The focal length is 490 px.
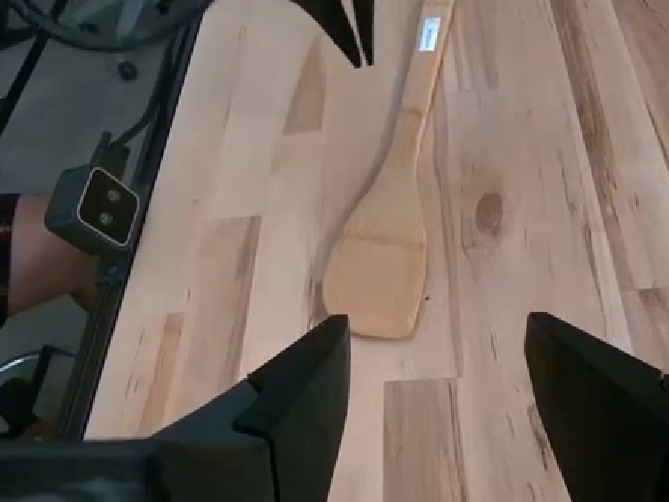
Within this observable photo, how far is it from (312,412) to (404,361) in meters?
0.200

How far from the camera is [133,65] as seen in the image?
2.005m

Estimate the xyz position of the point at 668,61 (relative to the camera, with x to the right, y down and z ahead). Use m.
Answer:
(0.230, -0.131, 0.306)

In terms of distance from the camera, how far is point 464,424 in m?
0.242

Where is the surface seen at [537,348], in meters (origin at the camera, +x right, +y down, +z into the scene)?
(0.041, 0.020, 0.093)

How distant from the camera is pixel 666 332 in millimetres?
230

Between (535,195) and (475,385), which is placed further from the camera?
(535,195)

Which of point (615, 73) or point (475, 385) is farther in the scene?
point (615, 73)

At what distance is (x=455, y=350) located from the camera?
26.1cm

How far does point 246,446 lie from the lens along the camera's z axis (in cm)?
5.5

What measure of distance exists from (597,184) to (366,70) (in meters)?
0.200

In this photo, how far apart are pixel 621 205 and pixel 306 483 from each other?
0.883 feet

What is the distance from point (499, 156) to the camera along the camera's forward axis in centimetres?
31.1

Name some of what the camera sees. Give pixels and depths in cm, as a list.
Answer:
- light wooden spatula [383,263]: 30.0 cm
- watch [95,208]: 34.0 cm

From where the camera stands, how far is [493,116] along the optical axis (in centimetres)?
32.8

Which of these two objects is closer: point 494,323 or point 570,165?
point 494,323

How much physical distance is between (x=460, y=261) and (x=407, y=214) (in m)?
0.048

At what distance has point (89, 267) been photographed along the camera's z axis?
371mm
